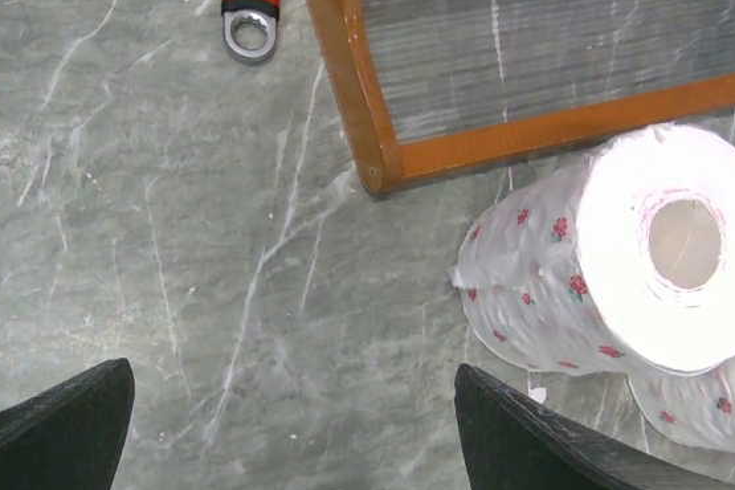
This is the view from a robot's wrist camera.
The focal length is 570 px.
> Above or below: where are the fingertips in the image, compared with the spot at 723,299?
below
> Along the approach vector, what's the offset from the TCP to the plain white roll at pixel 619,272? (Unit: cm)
8.6
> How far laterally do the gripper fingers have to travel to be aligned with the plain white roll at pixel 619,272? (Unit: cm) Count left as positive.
-13.5
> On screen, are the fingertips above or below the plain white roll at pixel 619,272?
below
